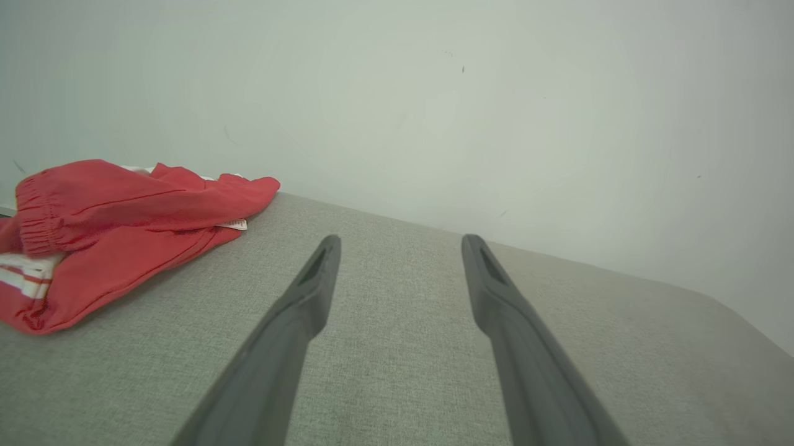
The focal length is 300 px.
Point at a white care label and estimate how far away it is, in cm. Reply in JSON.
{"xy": [238, 225], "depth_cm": 33.3}
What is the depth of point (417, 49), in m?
0.52
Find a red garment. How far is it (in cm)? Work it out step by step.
Position in the image: (131, 222)
Edges: (91, 160), (152, 275)
Apparent span = √((152 − 91)² + (275 − 160)²) = 130 px
Physical span ≈ 9.8 cm
Distance from the camera = focal length × physical span / apparent span = 300 × 9.8 / 130 = 22.6 cm
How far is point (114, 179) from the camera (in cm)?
21.8
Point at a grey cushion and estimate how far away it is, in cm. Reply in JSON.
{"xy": [106, 381], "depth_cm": 17.9}
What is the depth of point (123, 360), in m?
0.19
